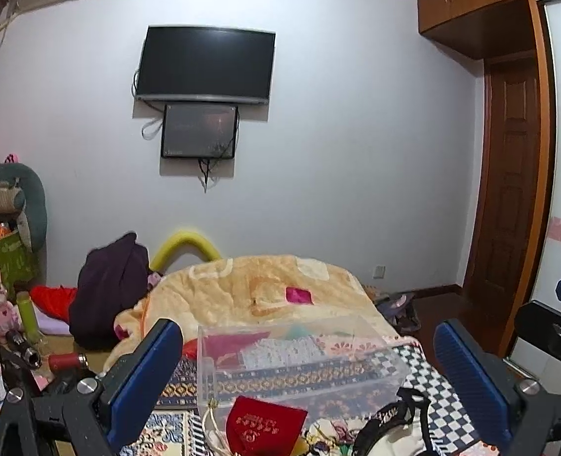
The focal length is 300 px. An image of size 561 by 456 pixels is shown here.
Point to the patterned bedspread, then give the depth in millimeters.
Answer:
[161,455], 258 millimeters

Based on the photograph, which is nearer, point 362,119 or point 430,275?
point 362,119

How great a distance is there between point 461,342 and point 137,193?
1726 millimetres

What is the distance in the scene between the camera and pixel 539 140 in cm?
145.4

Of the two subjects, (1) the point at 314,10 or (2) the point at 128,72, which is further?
(1) the point at 314,10

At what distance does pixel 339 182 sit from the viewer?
1844 mm

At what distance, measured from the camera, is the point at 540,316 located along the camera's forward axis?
0.091 meters

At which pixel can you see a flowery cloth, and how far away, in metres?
(334,447), 0.242 metres

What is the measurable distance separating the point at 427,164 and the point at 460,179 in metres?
0.389

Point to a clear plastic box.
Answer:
(299, 361)

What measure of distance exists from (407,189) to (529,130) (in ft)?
3.500

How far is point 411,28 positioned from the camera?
5.673 ft

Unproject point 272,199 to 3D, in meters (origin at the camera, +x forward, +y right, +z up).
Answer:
(1.767, -0.045, 0.164)

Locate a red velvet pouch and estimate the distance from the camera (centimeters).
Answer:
(267, 430), 23.1 centimeters

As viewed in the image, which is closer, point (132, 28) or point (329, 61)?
point (132, 28)

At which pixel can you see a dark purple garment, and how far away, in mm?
(116, 287), 846 mm

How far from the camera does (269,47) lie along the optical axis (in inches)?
58.83

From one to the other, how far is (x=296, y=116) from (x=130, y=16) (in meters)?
1.223

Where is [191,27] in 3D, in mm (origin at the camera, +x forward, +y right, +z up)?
(1365, -516, 1100)

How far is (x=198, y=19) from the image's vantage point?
4.649 feet

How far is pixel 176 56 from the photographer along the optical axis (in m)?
1.386

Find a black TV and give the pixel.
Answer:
[205, 64]

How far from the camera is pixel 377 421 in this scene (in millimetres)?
254
